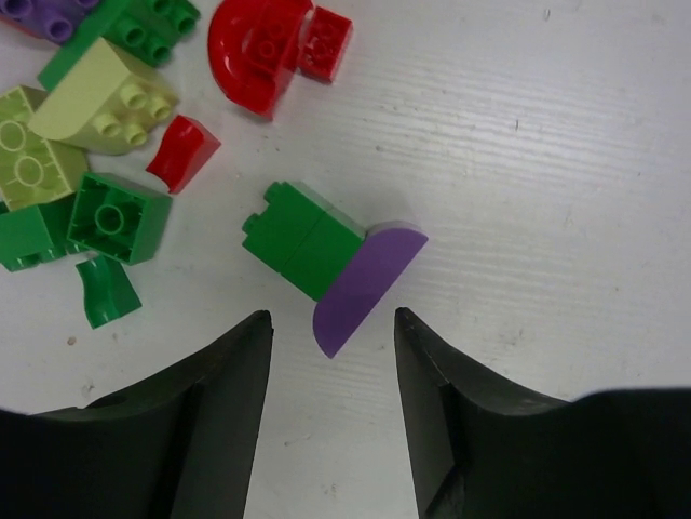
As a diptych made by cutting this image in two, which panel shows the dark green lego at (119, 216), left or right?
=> Left.
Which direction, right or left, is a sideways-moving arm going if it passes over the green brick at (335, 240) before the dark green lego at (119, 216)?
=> Left.
